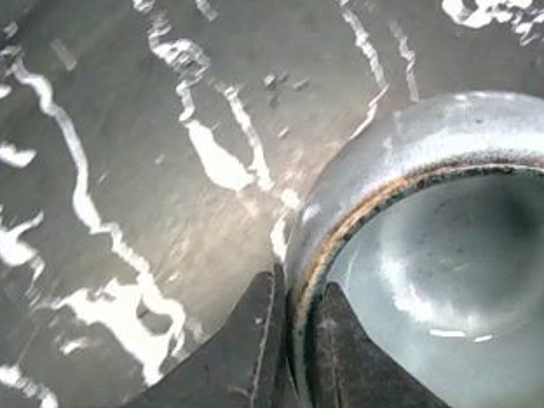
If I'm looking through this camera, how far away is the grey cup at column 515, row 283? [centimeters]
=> 16.9 cm
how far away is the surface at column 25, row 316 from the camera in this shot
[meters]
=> 0.215 m
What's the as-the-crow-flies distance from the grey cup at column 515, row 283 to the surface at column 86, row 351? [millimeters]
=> 129 mm
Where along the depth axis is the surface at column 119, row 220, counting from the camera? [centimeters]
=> 22.0 cm
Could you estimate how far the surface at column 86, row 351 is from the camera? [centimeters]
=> 21.4 cm
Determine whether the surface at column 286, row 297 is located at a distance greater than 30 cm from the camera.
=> no
